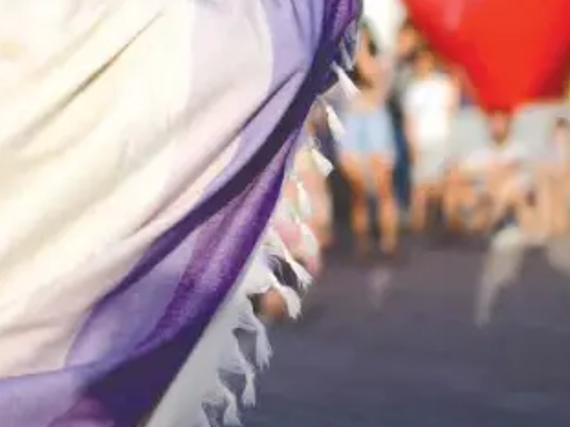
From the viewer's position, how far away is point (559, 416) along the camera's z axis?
18.3 ft

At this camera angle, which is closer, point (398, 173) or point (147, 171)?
point (147, 171)

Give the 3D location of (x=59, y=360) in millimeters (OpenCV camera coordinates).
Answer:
(-336, 218, 1970)

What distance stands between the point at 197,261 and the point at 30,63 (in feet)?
1.32

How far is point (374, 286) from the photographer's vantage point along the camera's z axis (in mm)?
10077

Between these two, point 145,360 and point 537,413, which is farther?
point 537,413

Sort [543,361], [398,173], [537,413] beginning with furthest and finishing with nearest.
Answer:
[398,173] > [543,361] > [537,413]

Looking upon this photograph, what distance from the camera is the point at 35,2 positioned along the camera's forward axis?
1.87 meters

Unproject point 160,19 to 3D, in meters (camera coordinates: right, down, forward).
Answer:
(-0.18, -0.28, 1.87)

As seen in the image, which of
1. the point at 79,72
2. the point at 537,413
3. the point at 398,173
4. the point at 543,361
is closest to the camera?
the point at 79,72

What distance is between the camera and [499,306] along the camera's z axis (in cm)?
859

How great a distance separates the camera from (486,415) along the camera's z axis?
5727 mm

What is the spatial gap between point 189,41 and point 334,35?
27 centimetres

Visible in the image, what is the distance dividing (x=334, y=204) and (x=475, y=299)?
3826 millimetres

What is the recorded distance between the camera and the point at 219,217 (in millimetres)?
2032

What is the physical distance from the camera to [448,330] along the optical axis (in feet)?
26.0

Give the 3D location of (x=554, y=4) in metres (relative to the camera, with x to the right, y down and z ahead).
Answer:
(3.42, -2.65, 16.70)

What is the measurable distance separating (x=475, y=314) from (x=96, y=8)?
6773 millimetres

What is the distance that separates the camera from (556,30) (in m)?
16.9

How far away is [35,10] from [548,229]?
10.5m

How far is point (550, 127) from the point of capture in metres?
12.3

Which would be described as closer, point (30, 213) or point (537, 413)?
point (30, 213)

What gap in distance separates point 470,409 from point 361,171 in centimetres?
636
